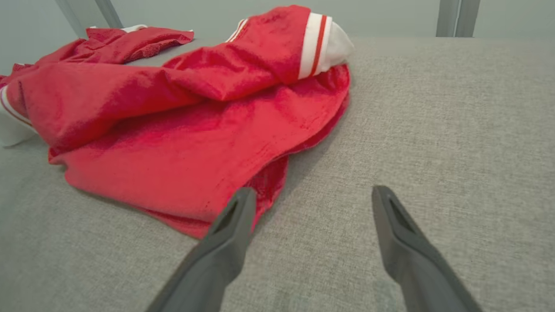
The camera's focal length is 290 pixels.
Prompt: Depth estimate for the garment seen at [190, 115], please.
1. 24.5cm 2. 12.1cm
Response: 1. 24.5cm

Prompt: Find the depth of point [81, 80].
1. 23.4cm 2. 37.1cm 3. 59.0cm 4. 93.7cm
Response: 1. 23.4cm

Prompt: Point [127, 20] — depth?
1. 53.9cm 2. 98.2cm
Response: 2. 98.2cm

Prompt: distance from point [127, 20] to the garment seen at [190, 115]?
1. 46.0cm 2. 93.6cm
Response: 2. 93.6cm

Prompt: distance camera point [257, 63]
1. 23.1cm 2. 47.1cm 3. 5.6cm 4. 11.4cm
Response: 1. 23.1cm

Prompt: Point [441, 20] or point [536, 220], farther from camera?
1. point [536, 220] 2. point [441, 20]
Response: 2. point [441, 20]

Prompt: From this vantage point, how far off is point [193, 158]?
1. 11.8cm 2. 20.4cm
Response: 2. 20.4cm

